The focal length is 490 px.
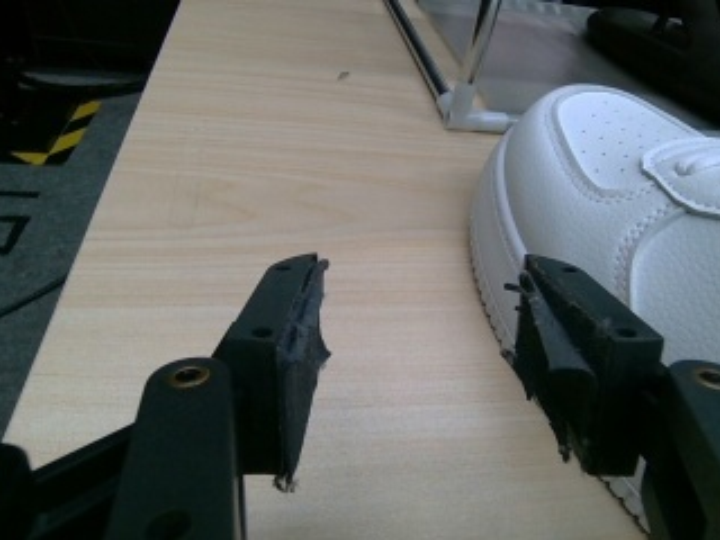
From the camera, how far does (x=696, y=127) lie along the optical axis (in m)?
0.315

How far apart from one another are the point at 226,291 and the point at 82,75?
5.329 ft

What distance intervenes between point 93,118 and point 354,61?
4.151 feet

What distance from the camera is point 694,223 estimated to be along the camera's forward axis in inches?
4.74

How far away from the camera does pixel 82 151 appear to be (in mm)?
1226

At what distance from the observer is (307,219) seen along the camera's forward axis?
20.4cm

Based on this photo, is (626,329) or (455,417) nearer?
(626,329)

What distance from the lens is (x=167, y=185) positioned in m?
0.209

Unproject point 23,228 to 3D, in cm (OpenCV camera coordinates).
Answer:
(-68.4, -8.5, 101.8)

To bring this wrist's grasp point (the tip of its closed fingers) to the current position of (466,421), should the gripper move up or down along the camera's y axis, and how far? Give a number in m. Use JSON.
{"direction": "down", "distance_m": 0.038}

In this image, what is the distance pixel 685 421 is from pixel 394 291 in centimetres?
12.4

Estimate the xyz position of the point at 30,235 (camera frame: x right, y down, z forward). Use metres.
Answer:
(-0.664, -0.070, 1.007)

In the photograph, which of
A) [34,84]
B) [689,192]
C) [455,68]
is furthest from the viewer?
[34,84]

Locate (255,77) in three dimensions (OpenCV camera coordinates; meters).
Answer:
(-0.062, -0.115, 0.295)

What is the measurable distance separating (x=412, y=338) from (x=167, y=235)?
100 millimetres

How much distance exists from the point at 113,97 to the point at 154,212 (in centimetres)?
146.5

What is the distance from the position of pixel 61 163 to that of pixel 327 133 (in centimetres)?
117.3

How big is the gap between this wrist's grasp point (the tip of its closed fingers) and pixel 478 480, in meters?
0.057

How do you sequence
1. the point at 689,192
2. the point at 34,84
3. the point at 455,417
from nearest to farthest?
the point at 689,192 < the point at 455,417 < the point at 34,84

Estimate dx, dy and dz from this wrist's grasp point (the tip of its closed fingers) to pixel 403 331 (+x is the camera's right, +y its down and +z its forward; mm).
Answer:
(1, 14, 55)

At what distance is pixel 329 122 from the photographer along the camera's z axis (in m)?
0.266

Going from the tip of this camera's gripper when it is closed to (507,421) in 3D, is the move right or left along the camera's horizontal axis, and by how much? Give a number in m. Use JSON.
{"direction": "right", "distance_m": 0.031}

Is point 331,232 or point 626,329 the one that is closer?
point 626,329

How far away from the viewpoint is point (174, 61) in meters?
0.296

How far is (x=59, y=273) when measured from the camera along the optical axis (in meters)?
0.948

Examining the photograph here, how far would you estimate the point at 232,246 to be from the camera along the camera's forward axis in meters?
0.188

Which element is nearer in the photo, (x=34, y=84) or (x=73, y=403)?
(x=73, y=403)
